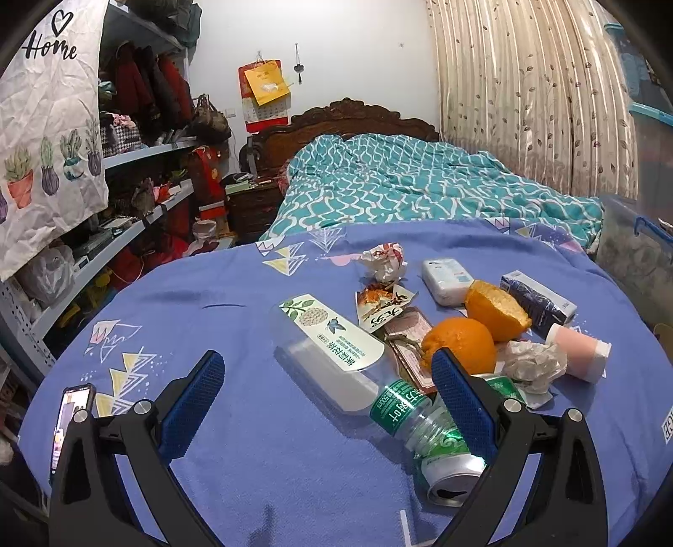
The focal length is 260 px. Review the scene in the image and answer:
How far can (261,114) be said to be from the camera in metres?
1.82

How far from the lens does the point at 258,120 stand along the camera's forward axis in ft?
6.05

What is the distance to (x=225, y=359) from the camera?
0.922 feet

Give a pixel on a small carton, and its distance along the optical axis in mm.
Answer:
(538, 301), 255 mm

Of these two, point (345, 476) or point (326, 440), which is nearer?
point (345, 476)

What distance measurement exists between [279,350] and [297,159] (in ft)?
5.82

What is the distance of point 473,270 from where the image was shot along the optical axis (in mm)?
417

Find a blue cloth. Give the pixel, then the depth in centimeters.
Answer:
[253,463], 17.4 centimeters

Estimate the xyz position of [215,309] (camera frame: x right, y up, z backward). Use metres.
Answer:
(-0.175, -0.041, -0.367)

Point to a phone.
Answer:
(74,401)

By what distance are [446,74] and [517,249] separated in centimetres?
221.5

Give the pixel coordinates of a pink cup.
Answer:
(582, 354)

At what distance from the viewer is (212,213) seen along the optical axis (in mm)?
1795

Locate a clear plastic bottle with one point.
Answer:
(337, 349)

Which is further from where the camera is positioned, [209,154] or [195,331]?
[209,154]

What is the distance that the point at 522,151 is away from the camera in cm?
115.8

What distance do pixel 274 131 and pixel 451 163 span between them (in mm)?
1432

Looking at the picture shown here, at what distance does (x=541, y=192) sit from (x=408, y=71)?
6.051 feet

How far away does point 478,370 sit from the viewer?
0.635 feet

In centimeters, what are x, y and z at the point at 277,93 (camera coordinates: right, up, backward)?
(-43.1, 157.4, -169.1)

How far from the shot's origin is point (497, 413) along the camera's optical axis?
2.46 inches

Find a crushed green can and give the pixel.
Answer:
[450,467]
